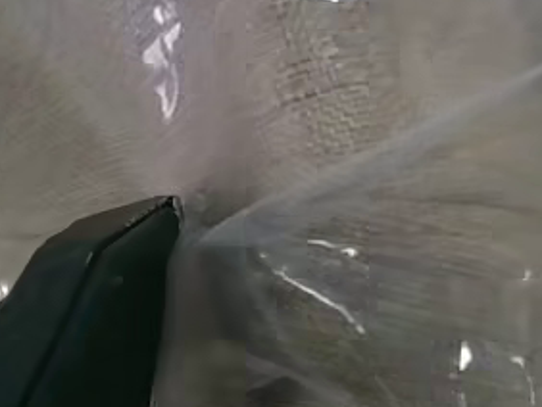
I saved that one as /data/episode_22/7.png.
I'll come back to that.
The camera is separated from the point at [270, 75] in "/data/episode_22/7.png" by 4.0 inches.
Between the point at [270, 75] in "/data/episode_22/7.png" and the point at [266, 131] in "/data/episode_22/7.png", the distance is 0.3 inches.
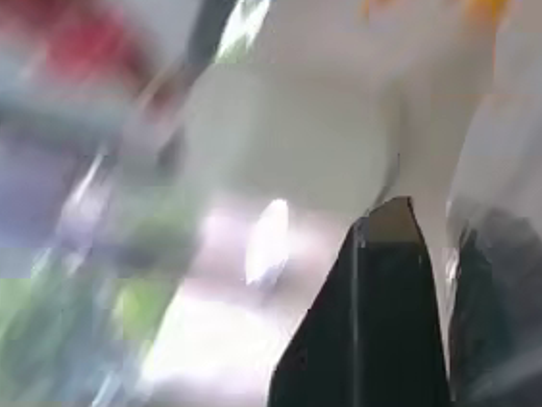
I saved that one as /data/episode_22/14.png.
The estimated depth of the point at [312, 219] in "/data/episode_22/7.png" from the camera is 3.8 inches.
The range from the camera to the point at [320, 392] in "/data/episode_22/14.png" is 2.6 inches.
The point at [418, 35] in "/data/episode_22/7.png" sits 4.0 inches from the camera.
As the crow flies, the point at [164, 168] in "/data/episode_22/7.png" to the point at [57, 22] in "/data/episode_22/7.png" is 1.0 inches.
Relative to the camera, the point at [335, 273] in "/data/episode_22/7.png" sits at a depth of 3.7 inches.
